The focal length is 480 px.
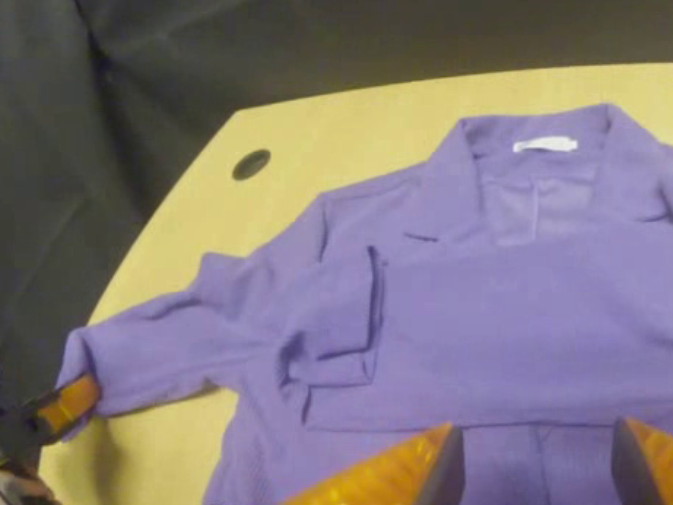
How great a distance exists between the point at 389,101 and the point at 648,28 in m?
0.30

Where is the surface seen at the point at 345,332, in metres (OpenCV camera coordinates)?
(0.004, 0.057, 0.301)

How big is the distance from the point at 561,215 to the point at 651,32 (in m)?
0.28

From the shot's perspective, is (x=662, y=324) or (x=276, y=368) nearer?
(x=662, y=324)

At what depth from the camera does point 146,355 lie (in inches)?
16.52

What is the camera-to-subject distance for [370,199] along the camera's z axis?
0.40 m

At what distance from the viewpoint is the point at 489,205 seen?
1.088ft

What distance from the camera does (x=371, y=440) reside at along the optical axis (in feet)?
0.83

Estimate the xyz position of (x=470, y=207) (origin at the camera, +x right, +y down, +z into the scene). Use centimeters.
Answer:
(9.6, -3.6, 32.4)

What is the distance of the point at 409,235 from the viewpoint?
13.60 inches

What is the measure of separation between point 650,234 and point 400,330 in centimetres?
17.2

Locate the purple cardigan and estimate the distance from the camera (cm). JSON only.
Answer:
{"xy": [529, 313], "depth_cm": 24.3}

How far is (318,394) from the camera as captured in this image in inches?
11.61

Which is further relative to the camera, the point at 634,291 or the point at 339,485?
the point at 634,291

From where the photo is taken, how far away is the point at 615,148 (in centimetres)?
28.8

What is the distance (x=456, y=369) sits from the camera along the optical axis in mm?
249

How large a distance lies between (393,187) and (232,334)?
0.640 feet

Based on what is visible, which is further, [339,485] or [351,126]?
[351,126]
